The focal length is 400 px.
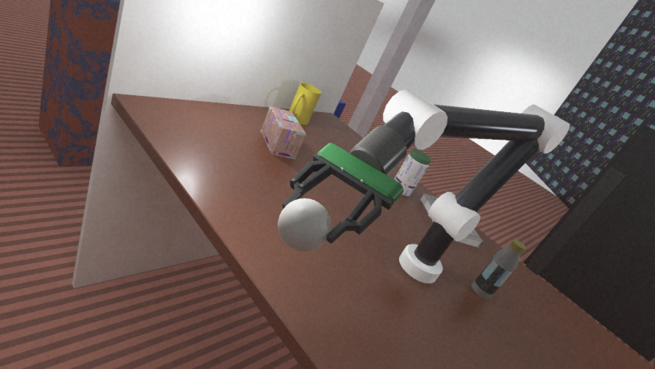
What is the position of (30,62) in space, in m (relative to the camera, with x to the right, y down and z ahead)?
(-1.688, -0.691, 2.272)

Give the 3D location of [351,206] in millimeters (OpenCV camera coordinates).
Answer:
(58, 53, 979)

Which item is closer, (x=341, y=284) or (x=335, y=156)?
(x=335, y=156)

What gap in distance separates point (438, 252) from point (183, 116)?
694 millimetres

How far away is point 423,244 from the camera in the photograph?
2.700 feet

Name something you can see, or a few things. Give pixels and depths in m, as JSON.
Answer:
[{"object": "mug", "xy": [305, 102], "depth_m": 1.264}, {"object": "bottle", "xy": [498, 269], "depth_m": 0.848}, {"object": "ball", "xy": [304, 225], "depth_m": 0.472}, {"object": "box", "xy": [282, 132], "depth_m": 1.004}]

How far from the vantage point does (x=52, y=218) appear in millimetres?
1430

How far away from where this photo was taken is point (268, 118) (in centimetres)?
108.4

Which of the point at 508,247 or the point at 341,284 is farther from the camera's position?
the point at 508,247

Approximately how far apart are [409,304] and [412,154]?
0.487 meters

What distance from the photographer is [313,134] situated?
127.5 cm

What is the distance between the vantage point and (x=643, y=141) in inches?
90.76

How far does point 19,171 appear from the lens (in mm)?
1550

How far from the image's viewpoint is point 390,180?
53.6cm

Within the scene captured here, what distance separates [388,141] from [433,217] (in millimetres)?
302

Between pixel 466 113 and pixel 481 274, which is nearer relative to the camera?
pixel 466 113

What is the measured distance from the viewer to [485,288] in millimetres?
871

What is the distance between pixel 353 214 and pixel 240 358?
0.982 m
